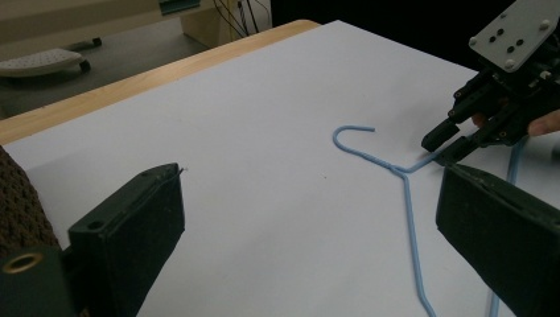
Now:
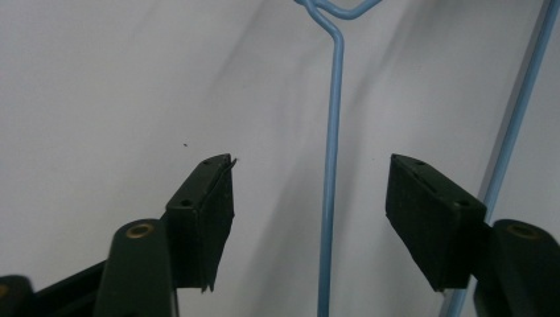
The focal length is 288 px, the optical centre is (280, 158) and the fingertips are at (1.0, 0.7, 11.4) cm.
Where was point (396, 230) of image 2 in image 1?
[437, 223]
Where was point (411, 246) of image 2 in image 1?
[439, 225]
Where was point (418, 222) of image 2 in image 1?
[446, 218]
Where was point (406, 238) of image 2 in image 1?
[439, 226]
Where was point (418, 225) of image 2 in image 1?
[446, 219]
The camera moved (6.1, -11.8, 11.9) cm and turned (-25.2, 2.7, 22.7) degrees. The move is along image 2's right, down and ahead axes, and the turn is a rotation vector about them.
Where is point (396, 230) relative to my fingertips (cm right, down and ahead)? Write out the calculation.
In image 1: (437, 223)
Lens distortion: small
Corrected for the turn = (437, 223) rotated by (25.2, -2.7, -22.7) degrees = (414, 32)
Shift in y = 32 - 230 = -198 px
Pixels from centre = 32 - 158 = -126 px
Depth = (focal length · move down - pixels from centre · move ahead) / shift = (288 · (-11.8) - (-126) · 11.9) / (-198) = (-3398.4 - (-1499.4)) / (-198) = -1899 / (-198) = 9.6 cm
Right of the camera = (x - centre x) · depth / focal length = (396 - 280) · 9.6 / 288 = 3.9 cm
Down from the camera = (y - centre y) · depth / focal length = (230 - 158) · 9.6 / 288 = 2.4 cm
Offset = (right, down, depth) - fingertips = (3.9, 2.4, 9.6) - (1.0, 0.7, 11.4) = (2.9, 1.7, -1.8) cm
If I closed now, would that point be between the fingertips? maybe
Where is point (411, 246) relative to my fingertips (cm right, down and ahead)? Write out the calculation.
In image 1: (439, 225)
Lens distortion: small
Corrected for the turn = (439, 225) rotated by (25.2, -2.7, -22.7) degrees = (416, 34)
Shift in y = 34 - 246 = -212 px
Pixels from centre = 34 - 158 = -124 px
Depth = (focal length · move down - pixels from centre · move ahead) / shift = (288 · (-11.8) - (-124) · 11.9) / (-212) = (-3398.4 - (-1475.6)) / (-212) = -1922.8 / (-212) = 9.1 cm
Right of the camera = (x - centre x) · depth / focal length = (411 - 280) · 9.1 / 288 = 4.1 cm
Down from the camera = (y - centre y) · depth / focal length = (246 - 158) · 9.1 / 288 = 2.8 cm
Offset = (right, down, depth) - fingertips = (4.1, 2.8, 9.1) - (1.0, 0.7, 11.4) = (3.1, 2.1, -2.3) cm
If I closed now, would that point be between the fingertips? maybe
